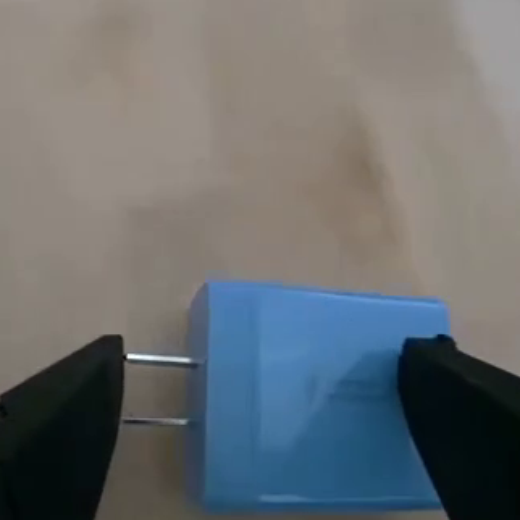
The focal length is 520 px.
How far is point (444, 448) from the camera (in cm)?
8.6
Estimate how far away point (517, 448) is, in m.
0.069
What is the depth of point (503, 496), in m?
0.072
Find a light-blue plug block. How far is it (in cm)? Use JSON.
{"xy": [323, 396], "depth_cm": 10.4}
